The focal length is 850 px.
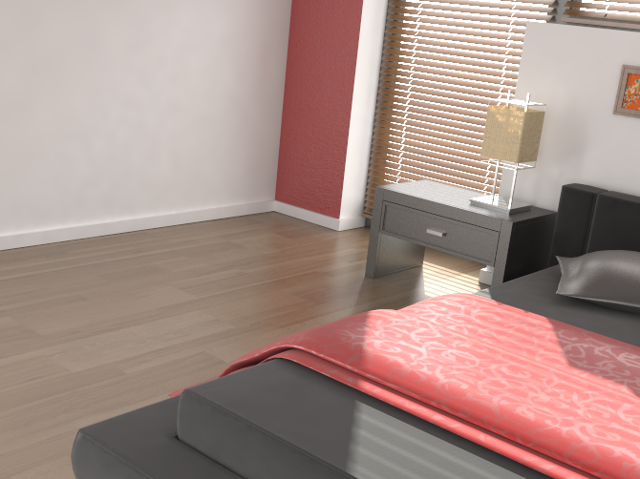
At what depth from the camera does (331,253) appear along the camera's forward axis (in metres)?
4.22

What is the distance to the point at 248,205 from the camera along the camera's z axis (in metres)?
4.80

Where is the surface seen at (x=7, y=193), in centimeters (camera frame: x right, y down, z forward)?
(-134, -20, 371)

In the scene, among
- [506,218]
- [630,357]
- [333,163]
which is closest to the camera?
[630,357]

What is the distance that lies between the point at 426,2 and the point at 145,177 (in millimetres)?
1694

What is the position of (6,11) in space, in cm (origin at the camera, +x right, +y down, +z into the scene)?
(-127, -92, 352)

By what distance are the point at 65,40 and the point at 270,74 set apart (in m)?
1.28

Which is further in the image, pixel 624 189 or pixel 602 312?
pixel 624 189

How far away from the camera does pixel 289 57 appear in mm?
4762

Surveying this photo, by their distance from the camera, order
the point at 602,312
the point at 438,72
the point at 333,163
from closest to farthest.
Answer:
the point at 602,312
the point at 438,72
the point at 333,163

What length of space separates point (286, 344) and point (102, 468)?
534mm

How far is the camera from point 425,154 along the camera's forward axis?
4.45m

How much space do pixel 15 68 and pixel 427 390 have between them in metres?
2.52

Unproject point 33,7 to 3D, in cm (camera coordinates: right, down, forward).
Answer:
(-119, -96, 360)

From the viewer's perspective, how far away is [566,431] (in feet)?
5.67

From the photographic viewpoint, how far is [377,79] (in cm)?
462

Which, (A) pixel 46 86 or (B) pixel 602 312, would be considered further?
(A) pixel 46 86

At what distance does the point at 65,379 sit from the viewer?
256 cm

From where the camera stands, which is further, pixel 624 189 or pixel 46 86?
pixel 46 86

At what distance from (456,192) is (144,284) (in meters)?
1.44

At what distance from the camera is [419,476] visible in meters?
1.60

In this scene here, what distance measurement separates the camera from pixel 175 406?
2054 mm

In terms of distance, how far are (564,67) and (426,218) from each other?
87 cm
